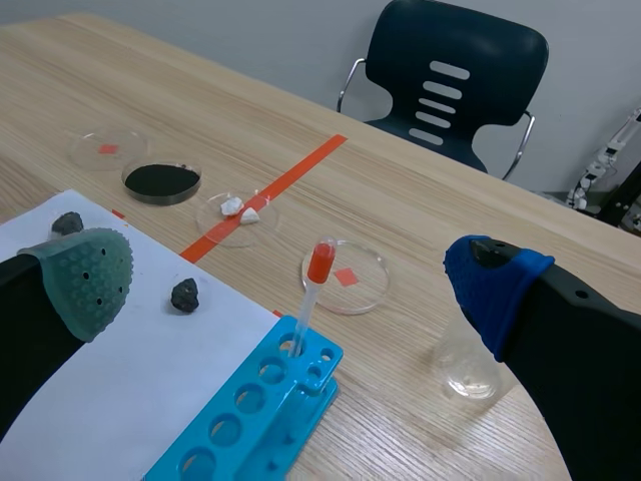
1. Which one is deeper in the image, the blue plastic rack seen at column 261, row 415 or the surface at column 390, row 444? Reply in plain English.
Between the surface at column 390, row 444 and the blue plastic rack seen at column 261, row 415, the more distant from the lens is the surface at column 390, row 444.
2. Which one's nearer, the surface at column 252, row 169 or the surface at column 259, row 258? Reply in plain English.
Between the surface at column 252, row 169 and the surface at column 259, row 258, the one closer to the camera is the surface at column 259, row 258.
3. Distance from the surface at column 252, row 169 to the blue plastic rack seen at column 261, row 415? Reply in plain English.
The distance of the blue plastic rack seen at column 261, row 415 from the surface at column 252, row 169 is about 13.4 inches.
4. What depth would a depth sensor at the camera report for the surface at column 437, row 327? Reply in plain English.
From the viewpoint of this photo, the surface at column 437, row 327 is 14.4 inches away.
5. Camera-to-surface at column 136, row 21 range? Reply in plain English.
The camera sees the surface at column 136, row 21 at a depth of 52.0 inches.
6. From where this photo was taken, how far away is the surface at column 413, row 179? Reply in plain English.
Along the camera's viewing axis, the surface at column 413, row 179 is 21.0 inches out.
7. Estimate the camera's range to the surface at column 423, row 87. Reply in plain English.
The surface at column 423, row 87 is at a depth of 41.9 inches.
